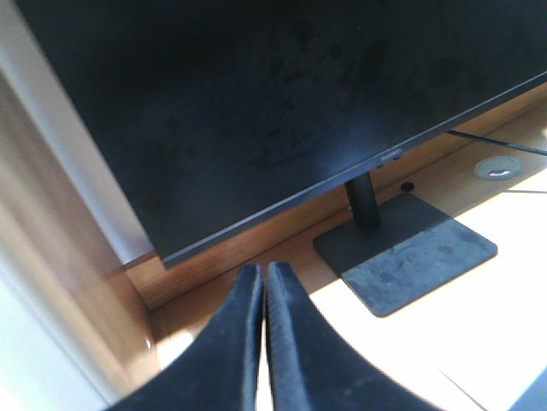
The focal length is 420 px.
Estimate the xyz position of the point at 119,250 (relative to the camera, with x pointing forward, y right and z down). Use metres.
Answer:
(0.599, -0.201, 0.086)

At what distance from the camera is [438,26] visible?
42.6 centimetres

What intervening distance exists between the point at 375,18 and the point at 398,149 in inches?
5.46

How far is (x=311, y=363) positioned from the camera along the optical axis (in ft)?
0.232

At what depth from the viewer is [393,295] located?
0.495 meters

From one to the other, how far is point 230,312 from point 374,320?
43.4cm

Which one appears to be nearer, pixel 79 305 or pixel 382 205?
pixel 79 305

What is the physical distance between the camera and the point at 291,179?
0.433m

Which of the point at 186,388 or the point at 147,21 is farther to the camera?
the point at 147,21

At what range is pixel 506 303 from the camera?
1.432ft

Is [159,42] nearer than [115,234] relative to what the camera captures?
Yes

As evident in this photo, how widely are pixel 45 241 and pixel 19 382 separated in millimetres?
134

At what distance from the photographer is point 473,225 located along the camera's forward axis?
55.4 centimetres

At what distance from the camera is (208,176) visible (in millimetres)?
404

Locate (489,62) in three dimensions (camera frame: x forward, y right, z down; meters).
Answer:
(0.461, 0.247, -0.137)

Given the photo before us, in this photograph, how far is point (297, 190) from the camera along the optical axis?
44.0cm

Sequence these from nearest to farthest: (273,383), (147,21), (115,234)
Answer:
(273,383) < (147,21) < (115,234)

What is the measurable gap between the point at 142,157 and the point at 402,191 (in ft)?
1.448

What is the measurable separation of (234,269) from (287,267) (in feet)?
1.786

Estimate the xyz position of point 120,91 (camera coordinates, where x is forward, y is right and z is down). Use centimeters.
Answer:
(35.2, -11.8, -8.1)

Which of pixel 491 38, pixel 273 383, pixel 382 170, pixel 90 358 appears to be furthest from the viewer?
pixel 382 170

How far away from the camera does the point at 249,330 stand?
0.082 meters

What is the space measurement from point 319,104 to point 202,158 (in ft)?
0.411
